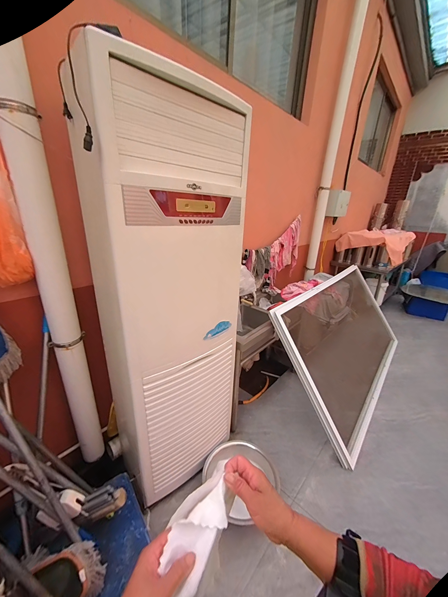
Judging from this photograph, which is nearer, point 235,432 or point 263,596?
point 263,596

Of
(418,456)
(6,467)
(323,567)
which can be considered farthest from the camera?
(418,456)

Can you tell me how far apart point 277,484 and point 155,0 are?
2880 millimetres

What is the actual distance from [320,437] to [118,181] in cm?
202.6

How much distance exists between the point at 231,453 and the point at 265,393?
794mm

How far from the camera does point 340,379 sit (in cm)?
232.6

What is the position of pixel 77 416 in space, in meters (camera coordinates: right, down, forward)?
(-0.753, 0.607, 1.179)

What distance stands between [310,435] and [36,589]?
161.6 cm

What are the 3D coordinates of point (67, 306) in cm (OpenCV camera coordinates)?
(-68.2, 3.3, 99.9)

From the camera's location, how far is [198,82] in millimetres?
733

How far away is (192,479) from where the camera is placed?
141.6 centimetres

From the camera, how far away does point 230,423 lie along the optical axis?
5.134 ft

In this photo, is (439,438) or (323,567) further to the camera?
(439,438)

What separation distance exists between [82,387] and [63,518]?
49.2cm

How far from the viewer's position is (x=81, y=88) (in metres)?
0.567

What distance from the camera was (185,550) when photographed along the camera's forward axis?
0.329 meters

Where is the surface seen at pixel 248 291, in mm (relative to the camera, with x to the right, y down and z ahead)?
(160, -43, 1484)

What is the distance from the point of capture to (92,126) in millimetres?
600

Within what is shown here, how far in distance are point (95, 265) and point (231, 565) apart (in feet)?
4.886

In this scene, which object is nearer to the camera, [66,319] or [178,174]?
[178,174]

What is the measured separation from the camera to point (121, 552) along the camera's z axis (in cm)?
92.5

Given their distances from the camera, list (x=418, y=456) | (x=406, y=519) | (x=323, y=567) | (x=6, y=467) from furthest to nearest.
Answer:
(x=418, y=456), (x=406, y=519), (x=6, y=467), (x=323, y=567)

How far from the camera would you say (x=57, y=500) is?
831 mm
